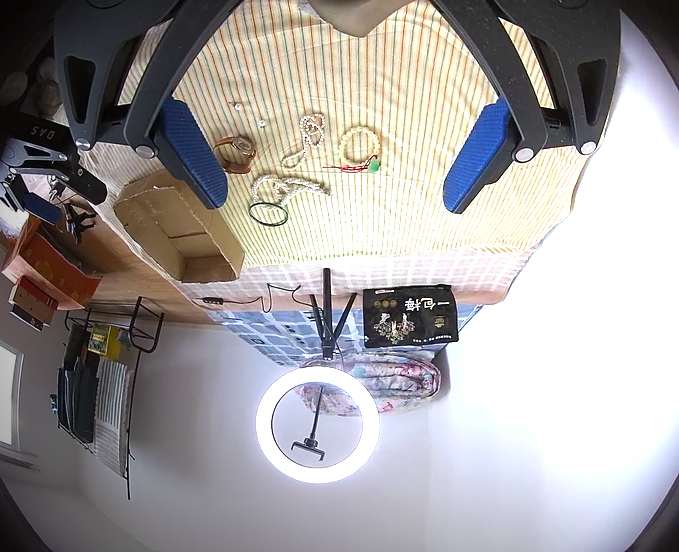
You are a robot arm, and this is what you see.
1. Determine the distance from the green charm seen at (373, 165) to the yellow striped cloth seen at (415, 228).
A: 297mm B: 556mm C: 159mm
C
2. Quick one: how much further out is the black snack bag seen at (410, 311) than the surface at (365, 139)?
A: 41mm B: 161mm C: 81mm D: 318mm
D
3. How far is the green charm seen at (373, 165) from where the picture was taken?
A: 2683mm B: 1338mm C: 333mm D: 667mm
C
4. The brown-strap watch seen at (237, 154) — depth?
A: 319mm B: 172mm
A
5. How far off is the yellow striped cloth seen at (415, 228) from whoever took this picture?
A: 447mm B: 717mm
A
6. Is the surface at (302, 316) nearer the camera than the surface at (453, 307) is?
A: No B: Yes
A
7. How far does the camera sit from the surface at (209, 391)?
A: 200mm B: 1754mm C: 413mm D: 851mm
B
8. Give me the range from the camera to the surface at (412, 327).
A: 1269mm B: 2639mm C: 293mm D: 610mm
D
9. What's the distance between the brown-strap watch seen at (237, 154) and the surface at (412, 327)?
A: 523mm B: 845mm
A
